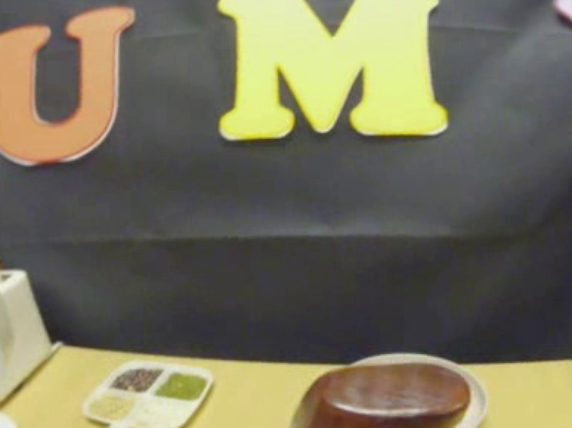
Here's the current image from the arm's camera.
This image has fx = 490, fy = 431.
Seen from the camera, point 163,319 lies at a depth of 778 millimetres.
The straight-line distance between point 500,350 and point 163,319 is 584 millimetres.
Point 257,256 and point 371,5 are 502 millimetres apart.
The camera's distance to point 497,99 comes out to 684 millimetres.
